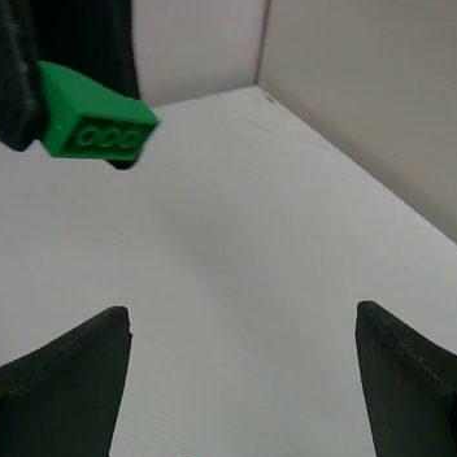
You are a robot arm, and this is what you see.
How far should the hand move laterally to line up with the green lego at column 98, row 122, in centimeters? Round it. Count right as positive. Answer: -4
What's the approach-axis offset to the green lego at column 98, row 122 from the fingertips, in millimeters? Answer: 34
